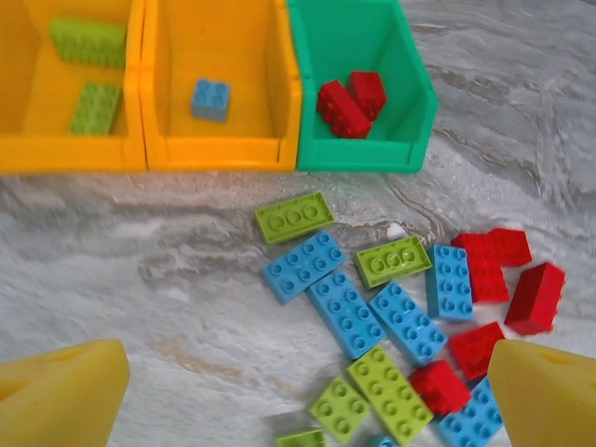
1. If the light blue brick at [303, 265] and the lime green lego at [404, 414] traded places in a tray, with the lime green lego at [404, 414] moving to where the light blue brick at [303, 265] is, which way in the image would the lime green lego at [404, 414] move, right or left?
Left.
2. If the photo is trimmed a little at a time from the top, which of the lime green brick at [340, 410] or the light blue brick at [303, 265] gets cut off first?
The light blue brick.
